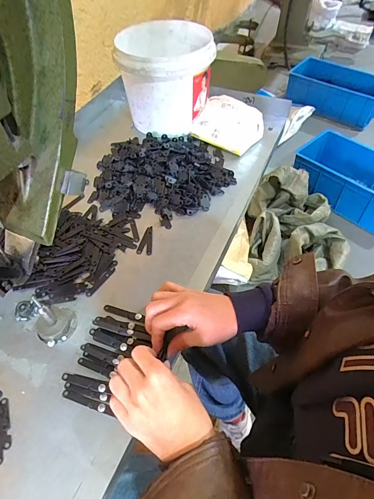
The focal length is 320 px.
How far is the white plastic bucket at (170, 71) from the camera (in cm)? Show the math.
Edge pixels: (168, 19), (168, 136)
True size ≈ 23.4 cm
Size in pixels = 136 - 19 = 117 px
Distance from the camera = focal length * true size / size in pixels = 320 * 23.4 / 117 = 64.0 cm
